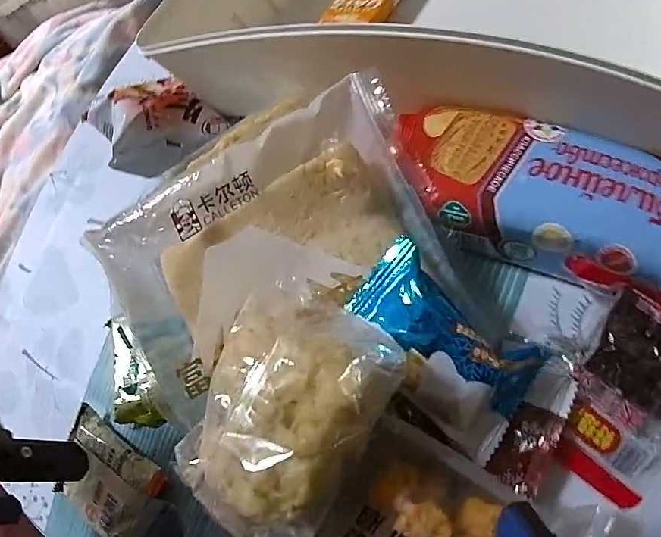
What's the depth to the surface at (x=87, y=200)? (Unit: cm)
~35.5 cm
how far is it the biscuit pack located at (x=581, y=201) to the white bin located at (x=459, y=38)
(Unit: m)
~0.080 m
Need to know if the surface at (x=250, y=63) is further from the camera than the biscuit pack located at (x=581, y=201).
yes
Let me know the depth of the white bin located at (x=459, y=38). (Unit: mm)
~163 mm
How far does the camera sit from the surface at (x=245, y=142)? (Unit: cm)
~20.3 cm
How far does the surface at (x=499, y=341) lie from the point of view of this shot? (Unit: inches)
~7.7 in
